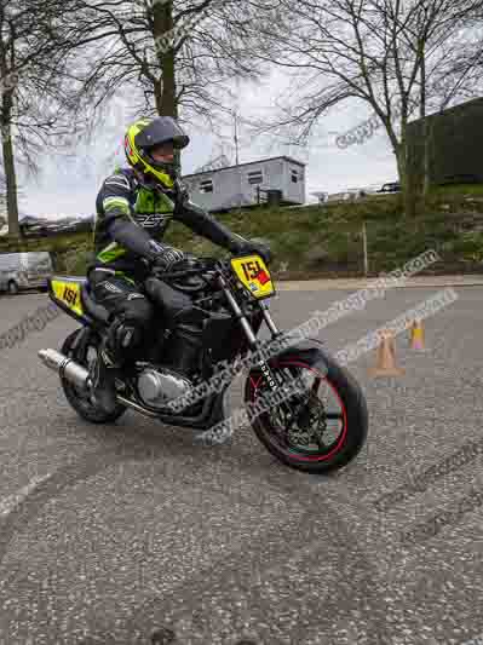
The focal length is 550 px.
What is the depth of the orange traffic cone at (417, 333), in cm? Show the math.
Opposite edges: (416, 320), (417, 350)
Physical size ≈ 32.4 cm
Size in the image = √((417 - 416)² + (350 - 320)²) = 30 px
Distance = focal length · physical size / size in the image = 550 · 32.4 / 30 = 594.0 cm
